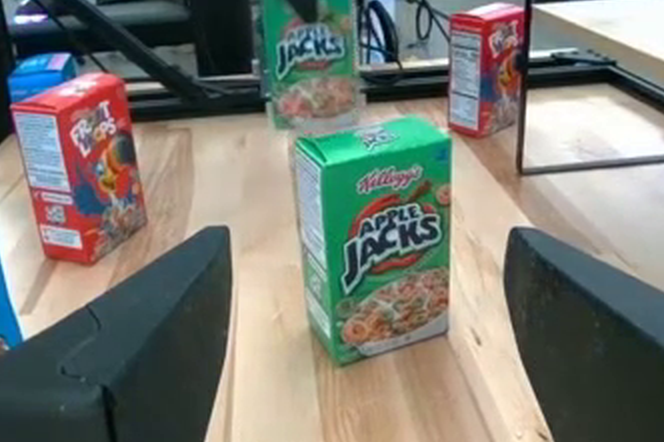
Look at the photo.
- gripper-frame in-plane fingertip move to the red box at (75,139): Left by 17 cm; down by 9 cm.
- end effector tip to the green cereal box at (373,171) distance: 21 cm.
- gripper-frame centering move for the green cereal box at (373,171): Right by 2 cm; down by 7 cm.
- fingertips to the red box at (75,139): 37 cm.
